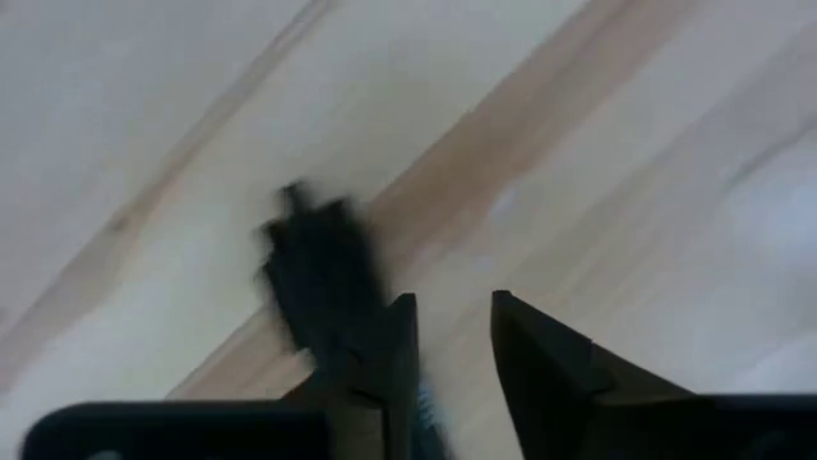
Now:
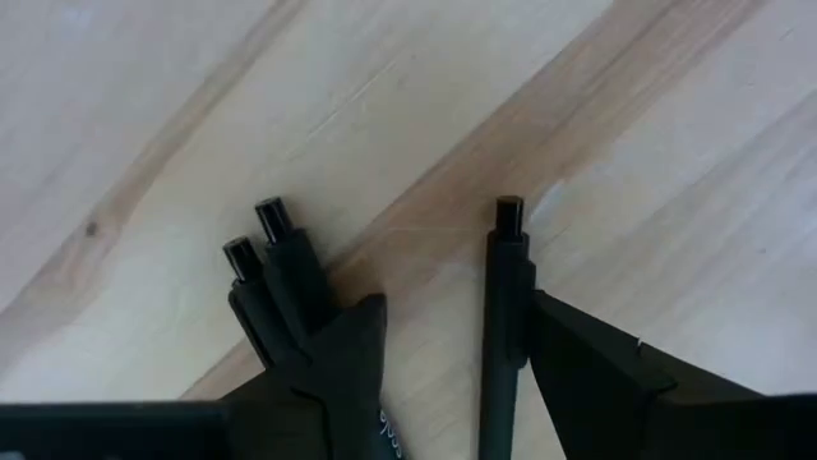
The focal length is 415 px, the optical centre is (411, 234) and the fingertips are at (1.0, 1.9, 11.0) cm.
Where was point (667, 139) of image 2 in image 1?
[600, 144]
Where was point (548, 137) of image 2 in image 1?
[510, 136]
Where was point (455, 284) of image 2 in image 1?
[435, 265]
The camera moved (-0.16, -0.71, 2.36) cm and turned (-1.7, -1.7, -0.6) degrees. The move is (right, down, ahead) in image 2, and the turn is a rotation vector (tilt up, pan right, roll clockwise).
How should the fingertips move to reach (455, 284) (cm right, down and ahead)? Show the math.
Same point in image 1: (435, 265)
Lens distortion: small
Without the rotation = (435, 265) rotated by (1.7, 1.7, 0.6) degrees = (447, 253)
Parallax in y = 253 - 284 = -31 px
Pixels from centre = 253 - 234 = 19 px
Depth = (focal length × move down - pixels from centre × move ahead) / parallax = (415 × (-0.71) - 19 × 2.36) / (-31) = (-294.65 - 44.84) / (-31) = -339.49 / (-31) = 11.0 cm
Right of the camera = (x - centre x) × depth / focal length = (455 - 411) × 11.0 / 415 = 1.2 cm
Down from the camera = (y - centre y) × depth / focal length = (284 - 234) × 11.0 / 415 = 1.3 cm
From the fingertips = (right, down, depth) - fingertips = (1.2, 1.3, 11.0) - (1.0, 1.9, 11.0) = (0.2, -0.6, 0.0) cm
Between the fingers? yes
